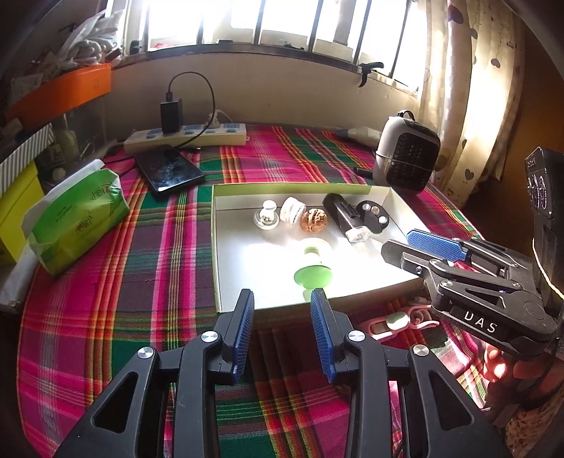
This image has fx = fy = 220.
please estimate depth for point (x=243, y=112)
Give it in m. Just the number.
0.485
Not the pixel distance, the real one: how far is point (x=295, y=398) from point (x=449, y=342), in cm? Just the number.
16.9
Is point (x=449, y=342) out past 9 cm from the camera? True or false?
true
